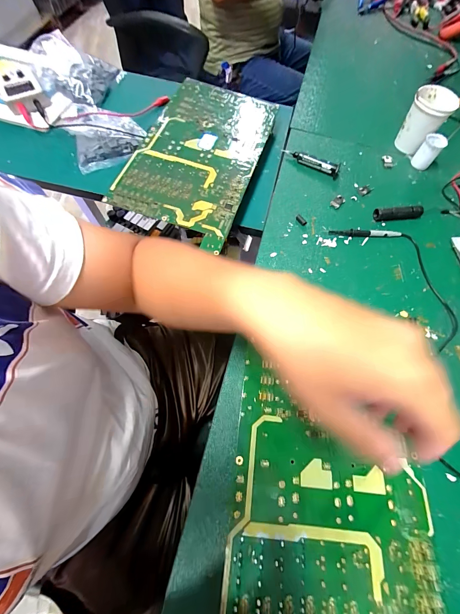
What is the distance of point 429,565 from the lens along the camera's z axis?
240 millimetres

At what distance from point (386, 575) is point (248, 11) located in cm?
138.4

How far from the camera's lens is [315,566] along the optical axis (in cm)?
24.2

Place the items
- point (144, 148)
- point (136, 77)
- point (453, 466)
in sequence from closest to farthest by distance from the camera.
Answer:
1. point (453, 466)
2. point (144, 148)
3. point (136, 77)

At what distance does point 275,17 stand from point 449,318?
4.115 ft

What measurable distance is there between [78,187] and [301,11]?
2062 mm

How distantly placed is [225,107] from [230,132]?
69 mm

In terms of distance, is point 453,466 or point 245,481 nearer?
point 245,481

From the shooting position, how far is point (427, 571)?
238 mm

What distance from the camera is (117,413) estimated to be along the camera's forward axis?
1.192 ft

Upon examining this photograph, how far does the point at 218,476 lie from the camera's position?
314 mm

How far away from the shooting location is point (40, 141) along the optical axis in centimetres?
52.0

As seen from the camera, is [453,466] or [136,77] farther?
[136,77]

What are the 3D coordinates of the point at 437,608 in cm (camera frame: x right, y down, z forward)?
(18.1, 26.0, 22.6)

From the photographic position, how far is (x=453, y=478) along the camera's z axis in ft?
1.01

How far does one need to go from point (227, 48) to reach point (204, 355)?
1.14 m

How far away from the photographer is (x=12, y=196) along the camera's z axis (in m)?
0.23

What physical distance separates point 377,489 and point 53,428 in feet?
1.06

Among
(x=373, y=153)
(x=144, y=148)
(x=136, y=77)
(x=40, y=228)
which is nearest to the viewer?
(x=40, y=228)

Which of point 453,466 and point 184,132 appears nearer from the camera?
point 453,466

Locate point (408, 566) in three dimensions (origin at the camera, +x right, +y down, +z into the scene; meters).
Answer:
(0.165, 0.236, 0.240)

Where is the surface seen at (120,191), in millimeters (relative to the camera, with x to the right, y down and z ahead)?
(-165, -180, 424)

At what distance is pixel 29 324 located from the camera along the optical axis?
23.2cm
